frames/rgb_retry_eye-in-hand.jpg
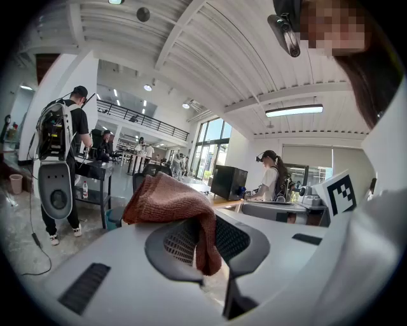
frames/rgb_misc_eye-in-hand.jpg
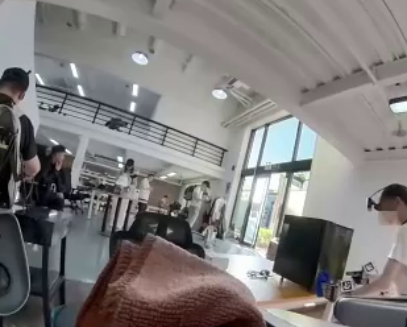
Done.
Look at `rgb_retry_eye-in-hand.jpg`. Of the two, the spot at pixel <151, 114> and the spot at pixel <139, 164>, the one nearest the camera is the spot at pixel <139, 164>.
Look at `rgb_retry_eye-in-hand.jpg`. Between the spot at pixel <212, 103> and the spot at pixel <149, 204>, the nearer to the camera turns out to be the spot at pixel <149, 204>.
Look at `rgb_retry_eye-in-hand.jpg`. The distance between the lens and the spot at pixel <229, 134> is 5.13 m.
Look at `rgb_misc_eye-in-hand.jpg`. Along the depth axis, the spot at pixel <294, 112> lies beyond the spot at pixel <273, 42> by 0.56 m.
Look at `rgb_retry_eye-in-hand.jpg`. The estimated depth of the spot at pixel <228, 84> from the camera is 1.69 m.
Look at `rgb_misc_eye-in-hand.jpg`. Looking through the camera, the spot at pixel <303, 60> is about 2.00 m away.
